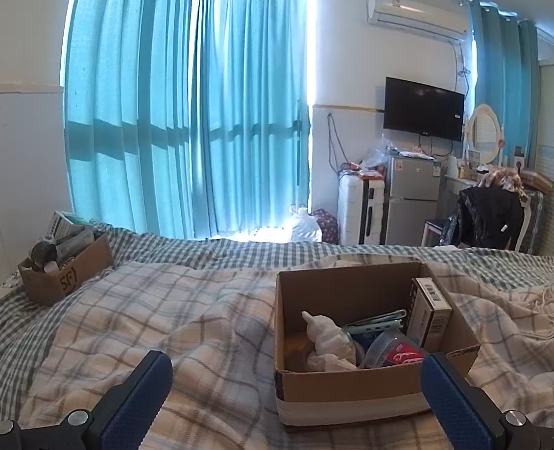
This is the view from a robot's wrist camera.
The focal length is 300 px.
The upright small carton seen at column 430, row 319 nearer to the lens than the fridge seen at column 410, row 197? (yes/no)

Yes.

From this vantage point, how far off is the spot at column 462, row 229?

1.360m.

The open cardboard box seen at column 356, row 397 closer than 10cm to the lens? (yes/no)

No.

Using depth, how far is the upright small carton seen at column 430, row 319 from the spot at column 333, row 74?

Just about 2.267m.

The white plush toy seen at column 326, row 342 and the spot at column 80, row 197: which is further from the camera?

The spot at column 80, row 197, by depth.

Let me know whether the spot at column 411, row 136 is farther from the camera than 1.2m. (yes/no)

Yes.

